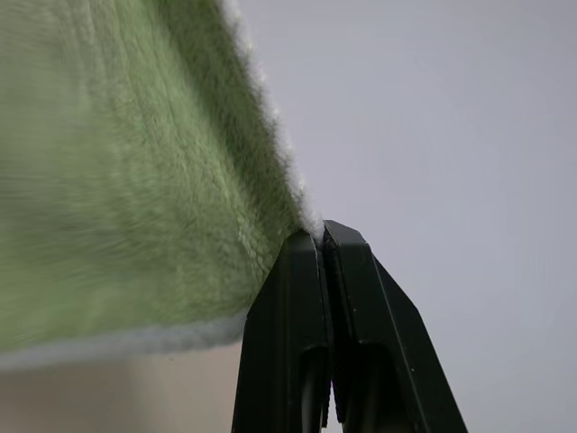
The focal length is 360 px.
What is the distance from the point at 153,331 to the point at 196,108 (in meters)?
0.062

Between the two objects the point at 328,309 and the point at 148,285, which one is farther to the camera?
the point at 148,285

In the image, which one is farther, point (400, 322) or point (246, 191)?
point (246, 191)

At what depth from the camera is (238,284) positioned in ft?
0.307

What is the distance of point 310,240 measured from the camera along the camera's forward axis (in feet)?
0.265

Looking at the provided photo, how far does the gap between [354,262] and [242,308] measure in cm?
3.4

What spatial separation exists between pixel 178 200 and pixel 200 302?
2.9 centimetres

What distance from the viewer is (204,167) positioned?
0.100 m

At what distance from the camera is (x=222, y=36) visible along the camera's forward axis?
9.4cm

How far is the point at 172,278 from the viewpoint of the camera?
0.320ft

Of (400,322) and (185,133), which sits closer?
(400,322)

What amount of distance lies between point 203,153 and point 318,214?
0.126 ft

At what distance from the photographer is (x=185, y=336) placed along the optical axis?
0.094 m

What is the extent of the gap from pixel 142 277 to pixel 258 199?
3.9cm

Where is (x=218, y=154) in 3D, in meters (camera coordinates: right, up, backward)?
(-0.018, 0.017, -0.099)

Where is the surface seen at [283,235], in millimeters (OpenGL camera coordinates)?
(0, -5, -90)

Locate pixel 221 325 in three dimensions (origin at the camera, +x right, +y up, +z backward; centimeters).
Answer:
(-1.6, -2.9, -9.3)

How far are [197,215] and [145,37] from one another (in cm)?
5.4

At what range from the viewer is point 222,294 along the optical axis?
0.308 ft

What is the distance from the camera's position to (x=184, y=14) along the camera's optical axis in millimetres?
98

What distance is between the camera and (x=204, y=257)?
0.319 ft
